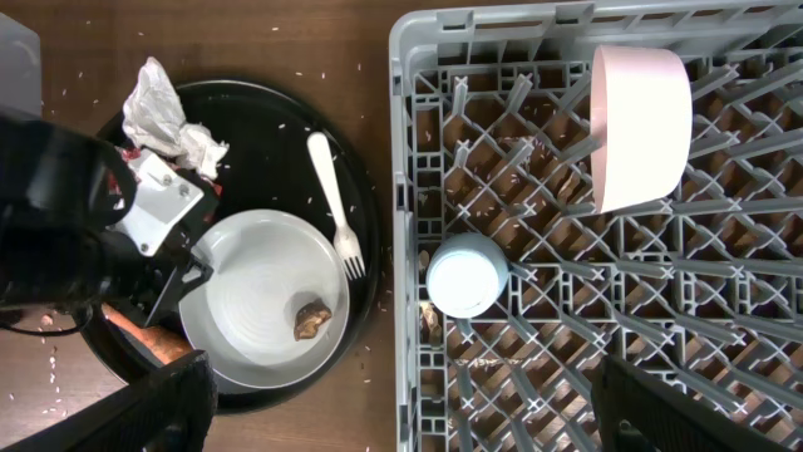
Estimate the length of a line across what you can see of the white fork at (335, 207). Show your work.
Actual span ≈ 16.0 cm
Opposite edges: (312, 134), (357, 278)
Span in the image = √((357 − 312)² + (278 − 134)²) = 151 px
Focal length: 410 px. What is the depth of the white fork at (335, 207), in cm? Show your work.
Depth = focal length × actual span / span in the image = 410 × 16.0 / 151 = 43.4 cm
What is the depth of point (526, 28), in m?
0.350
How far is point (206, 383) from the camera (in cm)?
9.2
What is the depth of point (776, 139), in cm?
33.8
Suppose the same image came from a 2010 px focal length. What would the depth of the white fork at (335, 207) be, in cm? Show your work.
Depth = focal length × actual span / span in the image = 2010 × 16.0 / 151 = 213.0 cm
